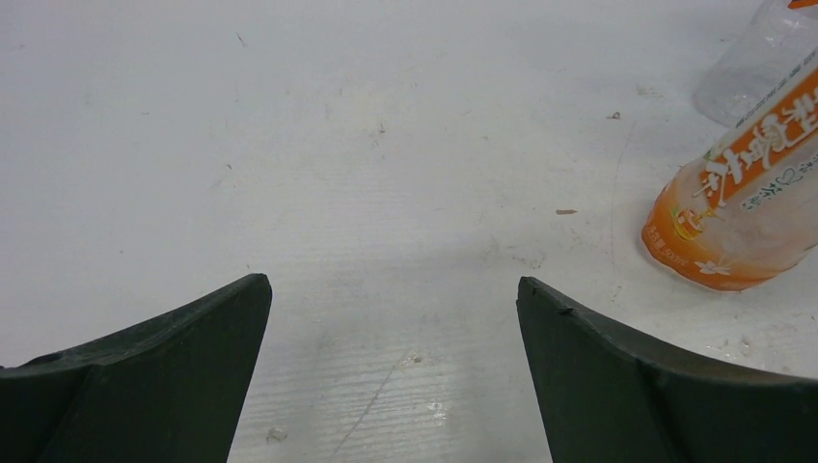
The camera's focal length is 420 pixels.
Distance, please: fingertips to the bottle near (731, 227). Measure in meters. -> 0.152 meters
